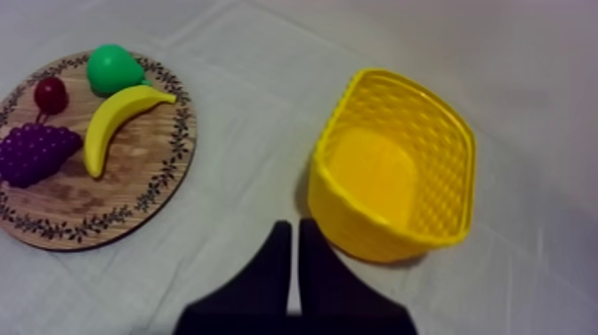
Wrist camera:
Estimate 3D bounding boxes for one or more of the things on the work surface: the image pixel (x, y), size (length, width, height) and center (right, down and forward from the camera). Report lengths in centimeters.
1. yellow plastic basket: [391, 173]; [22.2, 18.3, 10.9]; [11.0, 0.2, 40.2] cm

